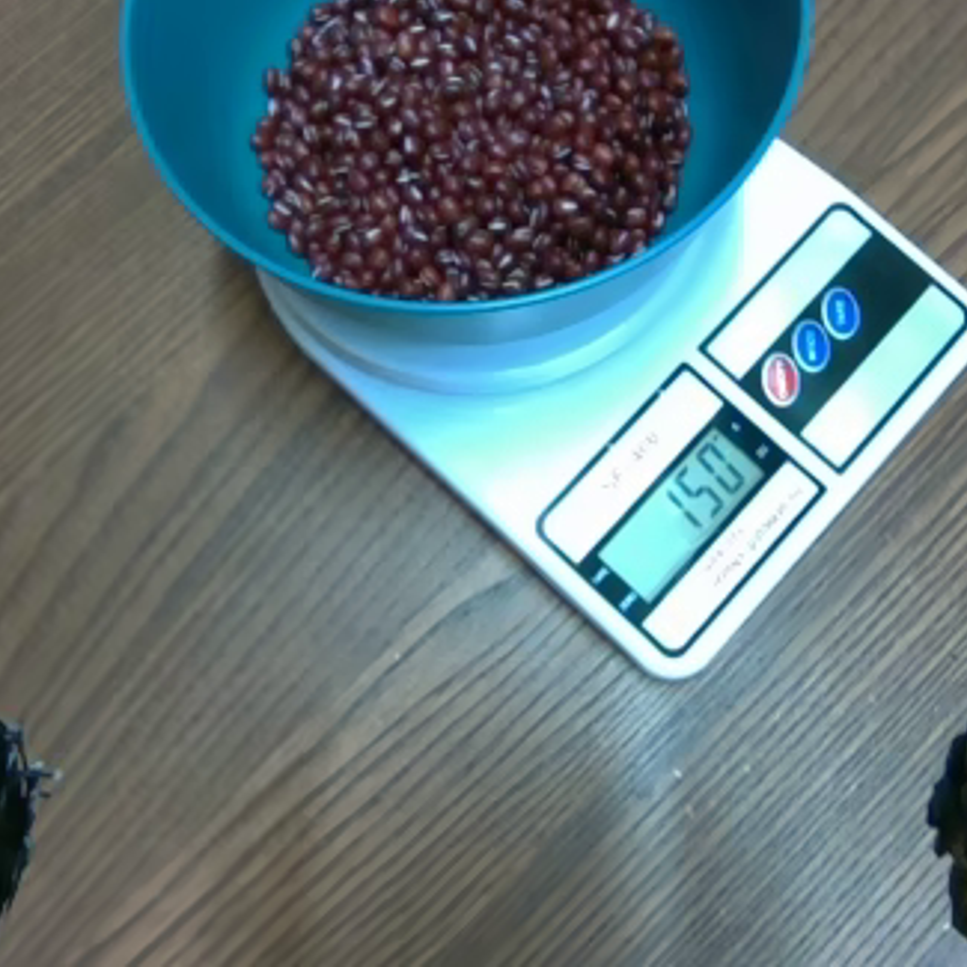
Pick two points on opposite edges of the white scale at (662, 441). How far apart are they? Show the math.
Real span ≈ 14.9 cm
Edges: (460, 494), (780, 147)
Span in the image = sqrt((780 - 460)^2 + (494 - 147)^2) = 472 px
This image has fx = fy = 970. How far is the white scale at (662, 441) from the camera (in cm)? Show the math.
Depth = focal length * real span / span in the image = 970 * 14.9 / 472 = 30.6 cm
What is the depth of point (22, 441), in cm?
31.5
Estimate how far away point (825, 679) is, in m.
0.279
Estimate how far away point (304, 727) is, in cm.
28.3
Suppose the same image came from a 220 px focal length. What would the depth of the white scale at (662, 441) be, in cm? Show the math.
Depth = focal length * real span / span in the image = 220 * 14.9 / 472 = 6.9 cm
